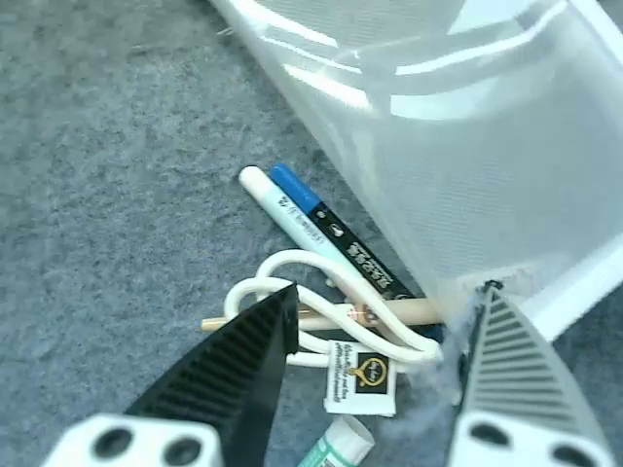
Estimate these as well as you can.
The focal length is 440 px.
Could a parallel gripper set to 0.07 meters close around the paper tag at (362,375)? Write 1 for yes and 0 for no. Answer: 1
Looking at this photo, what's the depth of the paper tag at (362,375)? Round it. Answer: 18 centimeters
